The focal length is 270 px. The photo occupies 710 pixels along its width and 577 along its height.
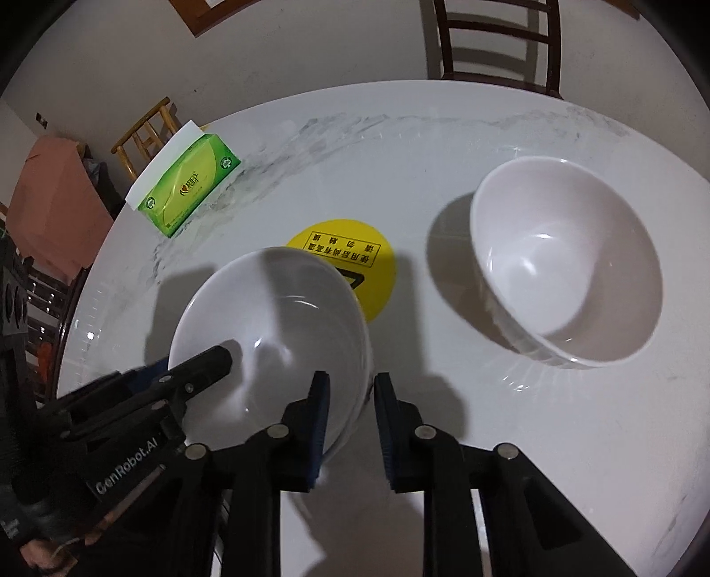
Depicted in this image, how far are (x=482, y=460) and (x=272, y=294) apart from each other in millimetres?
133

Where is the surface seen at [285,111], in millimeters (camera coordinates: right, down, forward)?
(-99, -298, 329)

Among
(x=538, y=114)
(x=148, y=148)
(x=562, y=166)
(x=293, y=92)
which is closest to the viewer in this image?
(x=562, y=166)

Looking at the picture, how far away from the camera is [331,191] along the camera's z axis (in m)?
0.224

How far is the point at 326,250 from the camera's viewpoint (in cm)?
20.0

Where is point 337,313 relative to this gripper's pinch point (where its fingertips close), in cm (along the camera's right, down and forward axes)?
(-0.8, -3.3, 1.1)

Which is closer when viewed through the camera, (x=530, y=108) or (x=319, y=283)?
(x=319, y=283)

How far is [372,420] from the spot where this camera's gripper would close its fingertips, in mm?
36

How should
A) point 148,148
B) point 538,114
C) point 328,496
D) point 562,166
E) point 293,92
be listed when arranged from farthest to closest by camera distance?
point 148,148 → point 293,92 → point 538,114 → point 328,496 → point 562,166

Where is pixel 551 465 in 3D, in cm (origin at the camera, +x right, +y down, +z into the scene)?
(11.5, 9.1, 10.4)

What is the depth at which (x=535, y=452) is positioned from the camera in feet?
0.365

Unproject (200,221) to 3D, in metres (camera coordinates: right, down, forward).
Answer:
(-0.177, -0.101, 0.275)

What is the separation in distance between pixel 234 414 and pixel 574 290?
233 mm

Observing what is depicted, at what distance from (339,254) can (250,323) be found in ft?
0.263

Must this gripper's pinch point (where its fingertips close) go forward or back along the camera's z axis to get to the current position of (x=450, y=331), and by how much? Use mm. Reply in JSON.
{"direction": "forward", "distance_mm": 24}

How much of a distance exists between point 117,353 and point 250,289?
0.871 ft

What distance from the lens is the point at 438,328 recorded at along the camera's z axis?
156 mm

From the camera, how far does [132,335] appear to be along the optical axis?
0.246 m

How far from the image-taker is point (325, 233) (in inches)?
8.16

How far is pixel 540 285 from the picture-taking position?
0.474 ft

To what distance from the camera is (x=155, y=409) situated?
0.258ft

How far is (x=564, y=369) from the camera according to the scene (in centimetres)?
12.2

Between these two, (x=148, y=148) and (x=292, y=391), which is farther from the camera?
(x=148, y=148)

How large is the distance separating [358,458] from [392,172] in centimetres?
21.9

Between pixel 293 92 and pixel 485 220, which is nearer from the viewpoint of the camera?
pixel 485 220

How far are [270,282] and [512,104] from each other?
33.7cm

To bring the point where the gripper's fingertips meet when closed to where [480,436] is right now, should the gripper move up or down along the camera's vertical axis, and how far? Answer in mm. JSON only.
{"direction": "down", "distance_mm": 35}
